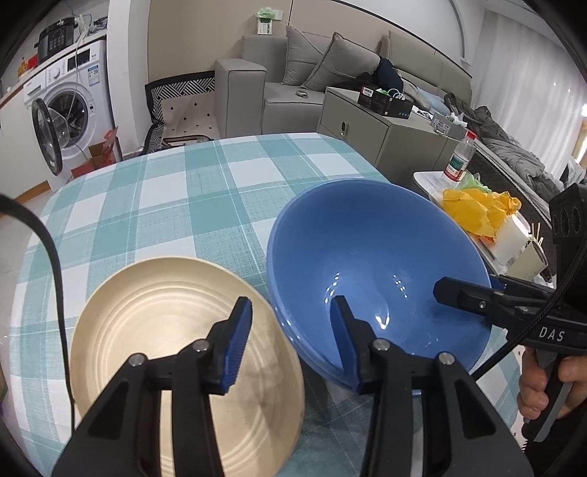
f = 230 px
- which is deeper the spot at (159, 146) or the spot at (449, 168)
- the spot at (159, 146)
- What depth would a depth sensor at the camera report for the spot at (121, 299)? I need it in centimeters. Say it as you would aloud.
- fifteen centimetres
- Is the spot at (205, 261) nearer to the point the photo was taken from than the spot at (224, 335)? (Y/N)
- N
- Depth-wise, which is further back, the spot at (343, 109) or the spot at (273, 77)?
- the spot at (273, 77)
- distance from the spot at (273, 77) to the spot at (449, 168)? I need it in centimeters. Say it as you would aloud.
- one hundred thirty-seven centimetres
